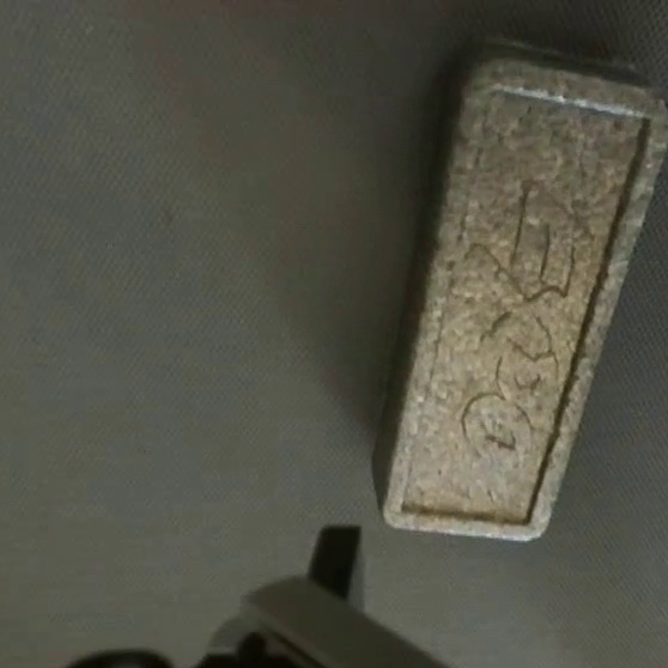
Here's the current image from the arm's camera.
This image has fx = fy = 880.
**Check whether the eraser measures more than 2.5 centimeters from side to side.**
yes

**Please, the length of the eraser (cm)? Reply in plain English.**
My estimate is 12.7 centimeters.

